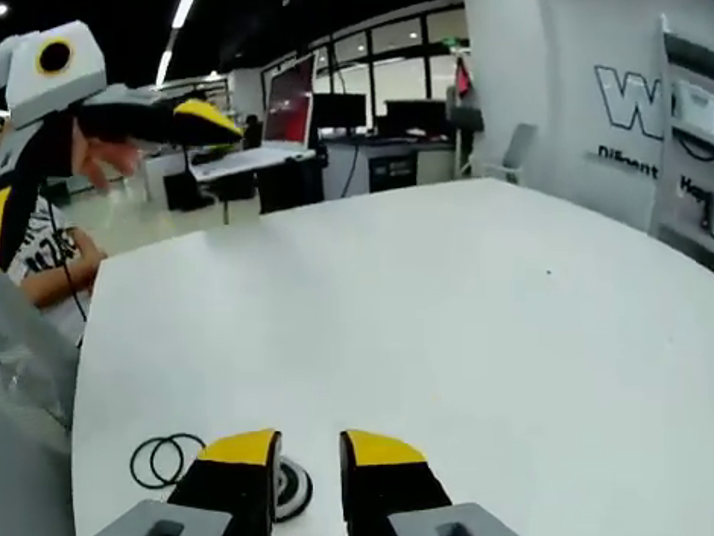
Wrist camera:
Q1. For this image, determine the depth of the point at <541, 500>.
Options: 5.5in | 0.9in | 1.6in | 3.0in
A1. 5.5in

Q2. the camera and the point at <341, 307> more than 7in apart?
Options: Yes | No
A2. Yes

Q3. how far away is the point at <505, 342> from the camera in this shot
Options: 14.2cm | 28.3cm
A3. 28.3cm

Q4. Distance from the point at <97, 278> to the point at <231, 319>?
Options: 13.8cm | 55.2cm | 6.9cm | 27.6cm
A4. 27.6cm

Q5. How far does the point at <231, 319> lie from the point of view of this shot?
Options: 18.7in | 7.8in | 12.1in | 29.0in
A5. 12.1in

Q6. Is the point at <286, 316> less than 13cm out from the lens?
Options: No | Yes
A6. No

